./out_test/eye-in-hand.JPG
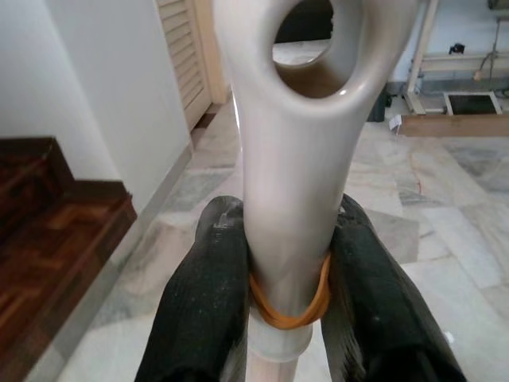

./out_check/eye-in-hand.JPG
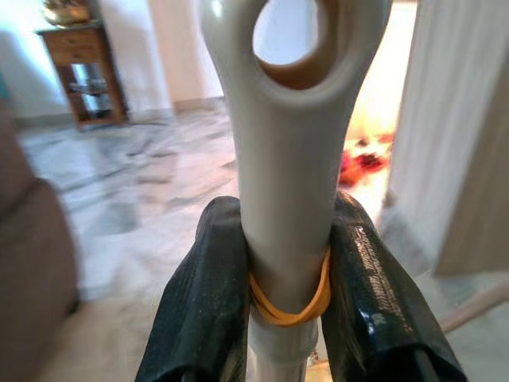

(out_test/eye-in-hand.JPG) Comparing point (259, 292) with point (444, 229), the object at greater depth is point (444, 229).
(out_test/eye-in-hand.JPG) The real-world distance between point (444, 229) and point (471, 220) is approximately 11.3cm.
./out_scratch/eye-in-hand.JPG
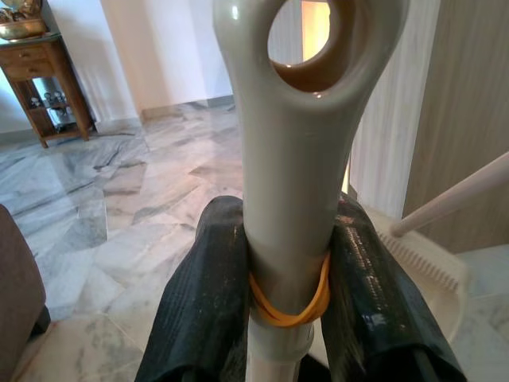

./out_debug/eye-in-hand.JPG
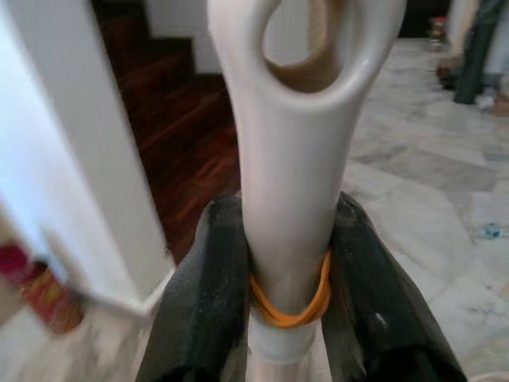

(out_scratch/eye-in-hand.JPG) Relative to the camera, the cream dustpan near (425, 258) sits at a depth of 42.0cm.
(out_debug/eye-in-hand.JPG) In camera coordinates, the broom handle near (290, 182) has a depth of 6.1cm.
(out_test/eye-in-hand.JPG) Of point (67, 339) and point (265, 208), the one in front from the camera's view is point (265, 208).
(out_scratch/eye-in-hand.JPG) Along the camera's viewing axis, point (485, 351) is 83.0cm out.
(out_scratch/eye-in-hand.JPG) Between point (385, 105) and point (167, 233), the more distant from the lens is point (167, 233).
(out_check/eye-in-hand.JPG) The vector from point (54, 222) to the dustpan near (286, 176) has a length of 97.9cm.
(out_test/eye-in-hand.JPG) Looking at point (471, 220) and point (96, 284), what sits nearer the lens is point (96, 284).
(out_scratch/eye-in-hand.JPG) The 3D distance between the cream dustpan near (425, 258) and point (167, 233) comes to 110.5cm.
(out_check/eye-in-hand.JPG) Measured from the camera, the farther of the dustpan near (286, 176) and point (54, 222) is point (54, 222).
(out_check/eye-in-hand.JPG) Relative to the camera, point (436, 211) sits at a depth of 98.1cm.
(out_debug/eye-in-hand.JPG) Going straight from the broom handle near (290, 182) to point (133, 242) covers 82.1cm.
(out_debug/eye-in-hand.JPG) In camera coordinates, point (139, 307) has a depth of 88.4cm.
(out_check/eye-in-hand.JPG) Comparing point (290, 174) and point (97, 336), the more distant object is point (97, 336).
